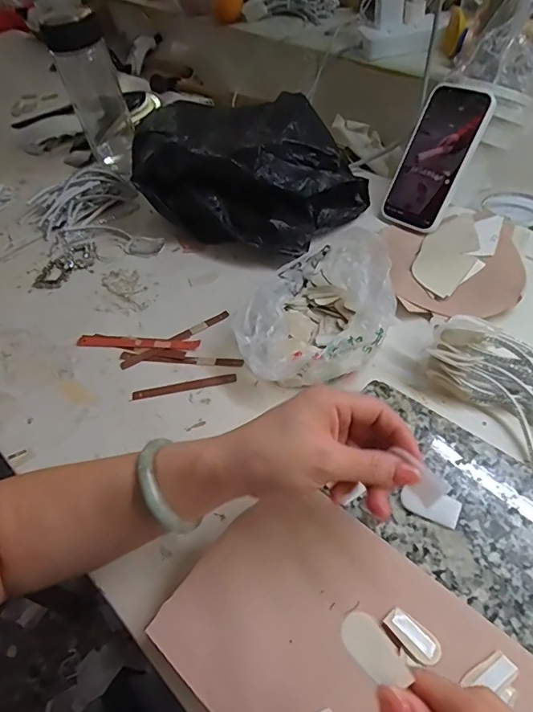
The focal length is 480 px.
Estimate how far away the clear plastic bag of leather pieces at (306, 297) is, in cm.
50.0
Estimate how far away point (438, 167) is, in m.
0.586
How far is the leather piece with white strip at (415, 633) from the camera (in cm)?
31.2
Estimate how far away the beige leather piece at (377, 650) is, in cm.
22.7
